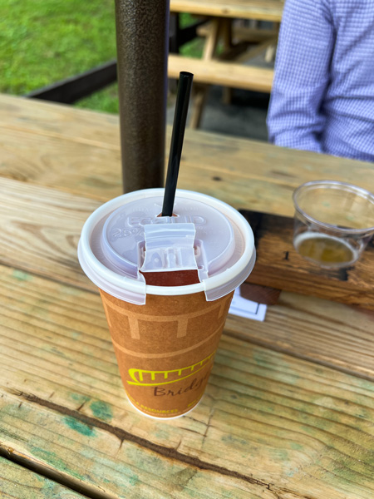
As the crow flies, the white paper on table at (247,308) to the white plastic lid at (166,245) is 0.160 m.
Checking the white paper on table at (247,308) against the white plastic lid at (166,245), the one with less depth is the white plastic lid.
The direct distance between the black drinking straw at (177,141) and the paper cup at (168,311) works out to 0.097 m.
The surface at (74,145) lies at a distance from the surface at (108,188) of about 0.114 m.
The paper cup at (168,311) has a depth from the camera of 0.352 m.
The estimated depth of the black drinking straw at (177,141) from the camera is 0.365 m.
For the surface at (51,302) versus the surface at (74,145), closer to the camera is the surface at (51,302).
